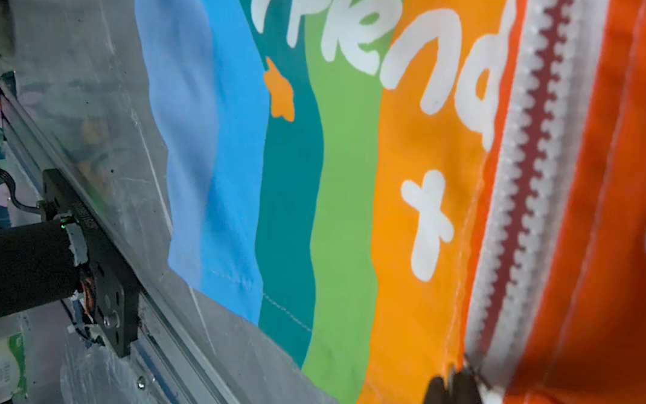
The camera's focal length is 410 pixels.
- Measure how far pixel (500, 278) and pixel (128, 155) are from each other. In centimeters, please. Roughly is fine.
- 30 centimeters
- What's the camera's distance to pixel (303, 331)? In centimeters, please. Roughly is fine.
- 18 centimeters
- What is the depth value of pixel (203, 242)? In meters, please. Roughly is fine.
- 0.22 meters
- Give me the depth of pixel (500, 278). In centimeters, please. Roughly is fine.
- 9 centimeters
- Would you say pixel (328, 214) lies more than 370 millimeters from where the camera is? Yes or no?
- No
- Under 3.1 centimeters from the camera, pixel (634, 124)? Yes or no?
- No
